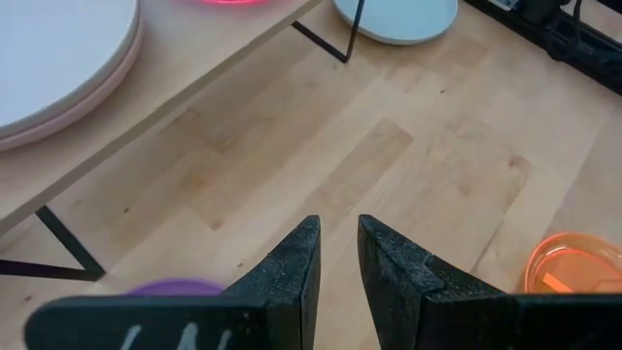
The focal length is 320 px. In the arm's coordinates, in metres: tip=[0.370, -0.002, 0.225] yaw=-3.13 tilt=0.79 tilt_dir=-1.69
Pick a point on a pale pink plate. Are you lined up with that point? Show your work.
Pale pink plate: pixel (89, 104)
Going straight down, the gripper lands at: (296, 292)
Offset right in the picture ≈ -0.140 m
Offset up in the picture ≈ 0.093 m
Picture right, in the arm's axes = (cos(yaw), sin(yaw)) = (cos(-3.13), sin(-3.13)) = (-1.000, -0.012)
Picture up, in the arm's axes = (-sin(yaw), cos(yaw)) = (0.012, -1.000)
Move = offset right × picture right + offset up × picture up = -0.140 × (-1.000, -0.012) + 0.093 × (0.012, -1.000) = (0.141, -0.091) m
New position = tip + move = (0.370, -0.002) + (0.141, -0.091) = (0.511, -0.093) m
Length of the move = √(0.141² + (-0.091)²) = 0.168 m
Lined up (within 0.02 m)? 0.168 ≥ 0.02, so no
